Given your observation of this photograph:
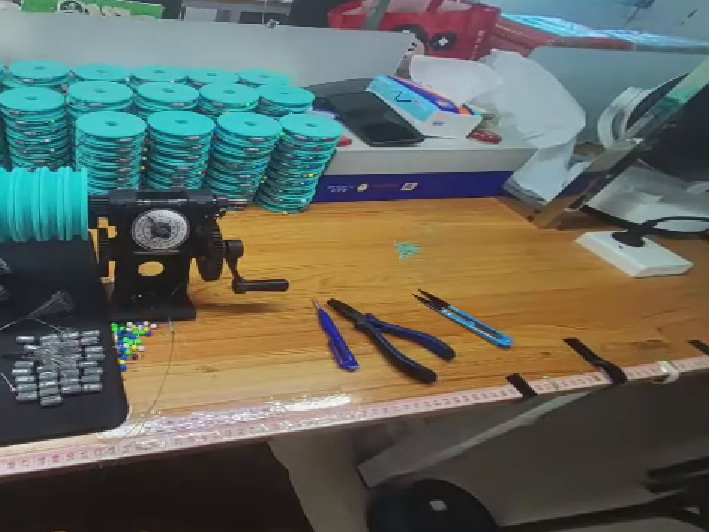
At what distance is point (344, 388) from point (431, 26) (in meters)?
1.113

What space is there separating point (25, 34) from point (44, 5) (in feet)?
1.172

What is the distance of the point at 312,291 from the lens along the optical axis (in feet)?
1.844

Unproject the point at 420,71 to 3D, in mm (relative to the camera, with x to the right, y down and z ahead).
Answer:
(104, -400, 778)

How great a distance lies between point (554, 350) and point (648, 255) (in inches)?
12.61

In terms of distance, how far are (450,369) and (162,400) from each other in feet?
0.910

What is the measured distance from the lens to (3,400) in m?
0.323

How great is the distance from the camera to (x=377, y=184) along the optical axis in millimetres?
756

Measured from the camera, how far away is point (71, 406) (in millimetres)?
346

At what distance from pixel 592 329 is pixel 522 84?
51.6 centimetres

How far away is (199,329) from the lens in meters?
0.460

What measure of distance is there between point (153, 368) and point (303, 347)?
0.150 m

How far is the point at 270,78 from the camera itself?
0.662 meters

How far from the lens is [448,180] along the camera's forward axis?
0.831m

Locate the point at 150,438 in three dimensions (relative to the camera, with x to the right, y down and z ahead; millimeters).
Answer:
(-151, 178, 362)

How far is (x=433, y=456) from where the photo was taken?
106.4 cm

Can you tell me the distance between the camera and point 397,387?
1.635 ft

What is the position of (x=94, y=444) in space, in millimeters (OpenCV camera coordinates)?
(-187, 180, 339)
